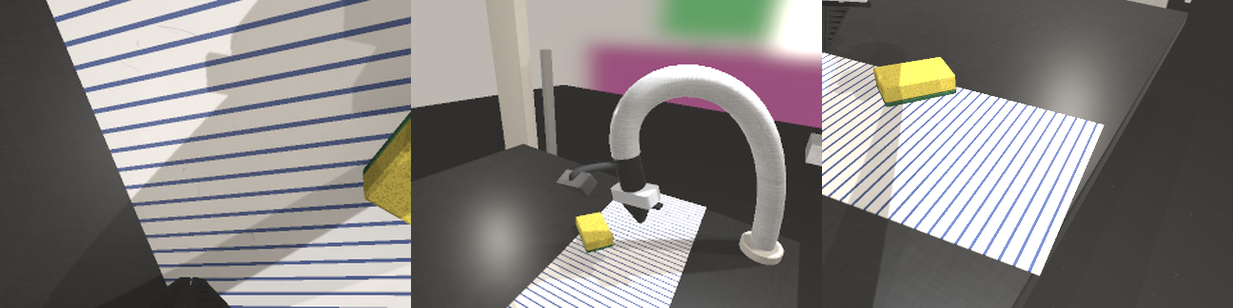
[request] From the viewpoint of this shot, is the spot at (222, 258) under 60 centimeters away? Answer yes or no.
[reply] Yes.
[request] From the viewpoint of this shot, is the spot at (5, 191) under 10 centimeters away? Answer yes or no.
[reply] No.
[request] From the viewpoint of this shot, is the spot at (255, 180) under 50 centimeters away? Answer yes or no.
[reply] Yes.
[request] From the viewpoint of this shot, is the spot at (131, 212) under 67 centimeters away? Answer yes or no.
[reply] Yes.
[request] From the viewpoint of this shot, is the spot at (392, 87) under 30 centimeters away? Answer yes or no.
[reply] Yes.
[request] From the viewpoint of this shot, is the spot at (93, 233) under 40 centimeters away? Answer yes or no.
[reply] Yes.
